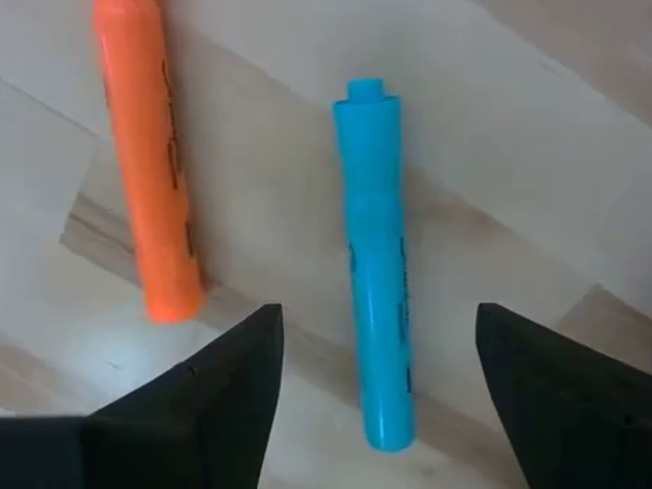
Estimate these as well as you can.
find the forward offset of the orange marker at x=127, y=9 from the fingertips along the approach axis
Roughly 32 millimetres.
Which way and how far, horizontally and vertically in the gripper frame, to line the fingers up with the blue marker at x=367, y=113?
To line the gripper up with the blue marker at x=367, y=113 in its own frame, it should move 3 millimetres left and 46 millimetres up.
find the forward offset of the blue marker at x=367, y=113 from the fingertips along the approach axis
Roughly 24 millimetres.
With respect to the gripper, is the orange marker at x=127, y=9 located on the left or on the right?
Left, I think.
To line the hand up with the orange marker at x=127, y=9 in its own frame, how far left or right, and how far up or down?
Move the gripper 64 millimetres left and 71 millimetres up.
